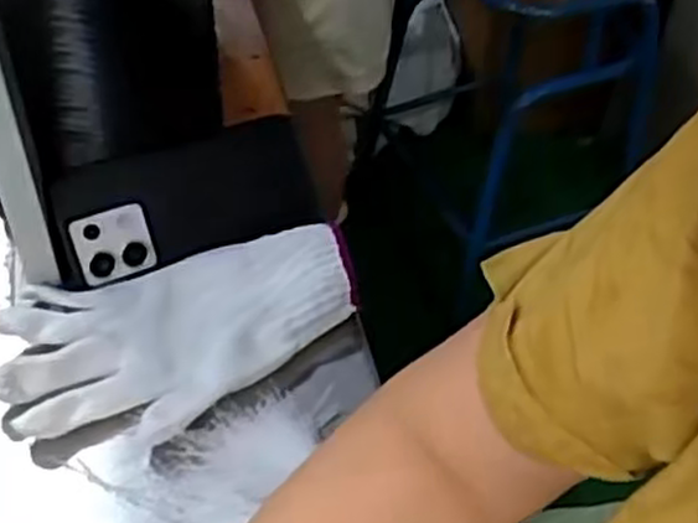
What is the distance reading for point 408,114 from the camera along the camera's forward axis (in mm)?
1674

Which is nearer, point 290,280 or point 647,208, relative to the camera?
point 647,208

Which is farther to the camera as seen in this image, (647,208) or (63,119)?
(63,119)

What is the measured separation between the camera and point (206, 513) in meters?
0.481

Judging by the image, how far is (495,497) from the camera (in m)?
0.380

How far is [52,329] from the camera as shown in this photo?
0.553m

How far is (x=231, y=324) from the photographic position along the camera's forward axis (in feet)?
1.841

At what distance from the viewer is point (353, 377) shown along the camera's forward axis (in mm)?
593

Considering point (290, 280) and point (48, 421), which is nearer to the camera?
point (48, 421)

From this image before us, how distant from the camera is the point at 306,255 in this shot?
0.574 meters

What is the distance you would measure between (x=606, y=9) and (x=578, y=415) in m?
0.969

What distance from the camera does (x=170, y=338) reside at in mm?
554

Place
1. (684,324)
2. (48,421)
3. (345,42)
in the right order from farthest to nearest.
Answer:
(345,42) > (48,421) > (684,324)

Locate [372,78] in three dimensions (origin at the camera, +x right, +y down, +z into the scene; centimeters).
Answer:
(3.1, -24.1, 122.4)

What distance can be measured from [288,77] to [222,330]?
0.685m

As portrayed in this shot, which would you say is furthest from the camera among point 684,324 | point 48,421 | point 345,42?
point 345,42

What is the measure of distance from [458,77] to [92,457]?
4.206 ft

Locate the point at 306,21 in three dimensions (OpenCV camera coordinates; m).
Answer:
(-0.052, -0.296, 1.149)

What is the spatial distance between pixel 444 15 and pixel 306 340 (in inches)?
46.29

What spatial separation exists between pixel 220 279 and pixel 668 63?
954mm

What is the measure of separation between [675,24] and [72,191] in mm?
1002

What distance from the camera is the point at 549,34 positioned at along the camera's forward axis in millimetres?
1197

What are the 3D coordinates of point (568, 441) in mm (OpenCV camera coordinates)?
(78, 64, 327)
